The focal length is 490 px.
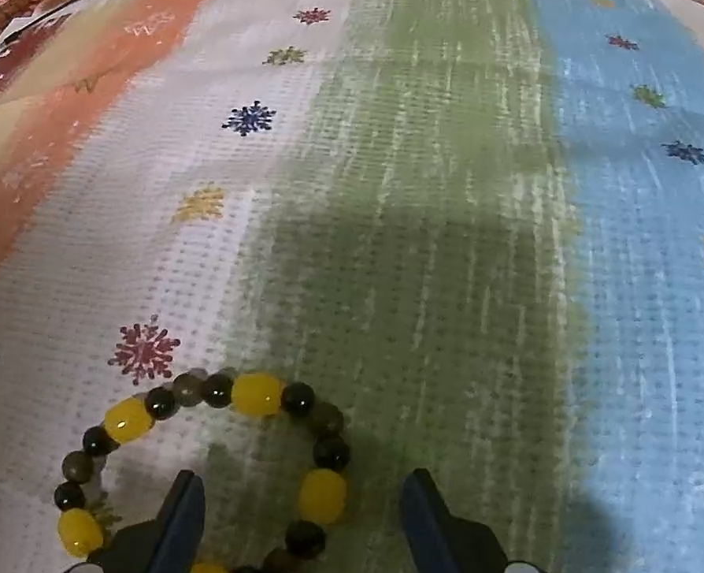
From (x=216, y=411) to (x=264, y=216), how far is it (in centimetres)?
7.2

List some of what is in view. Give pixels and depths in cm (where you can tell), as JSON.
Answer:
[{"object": "yellow-and-dark bead bracelet", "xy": [205, 486]}, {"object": "patterned cloth", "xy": [465, 210], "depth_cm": 16.1}]

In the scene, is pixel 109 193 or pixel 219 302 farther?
pixel 109 193

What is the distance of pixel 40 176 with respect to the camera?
0.686ft

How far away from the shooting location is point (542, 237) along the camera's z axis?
151 millimetres

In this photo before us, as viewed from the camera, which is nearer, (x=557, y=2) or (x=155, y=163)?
(x=155, y=163)

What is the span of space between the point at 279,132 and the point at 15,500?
0.567 ft

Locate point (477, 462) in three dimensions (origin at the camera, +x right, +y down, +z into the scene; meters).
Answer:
(0.033, 0.044, 0.115)

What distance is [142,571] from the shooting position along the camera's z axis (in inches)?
2.67

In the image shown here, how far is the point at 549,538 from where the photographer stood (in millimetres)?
101

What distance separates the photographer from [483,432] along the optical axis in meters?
0.119

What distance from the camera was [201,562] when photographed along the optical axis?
4.16 inches

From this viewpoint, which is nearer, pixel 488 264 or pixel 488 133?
pixel 488 264

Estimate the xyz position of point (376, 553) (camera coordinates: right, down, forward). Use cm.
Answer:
(0.7, 6.4, 10.5)

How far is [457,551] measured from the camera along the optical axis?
7.8cm

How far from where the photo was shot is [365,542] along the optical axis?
0.350 ft

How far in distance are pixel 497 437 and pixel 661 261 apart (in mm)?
87

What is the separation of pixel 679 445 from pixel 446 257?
0.299 ft
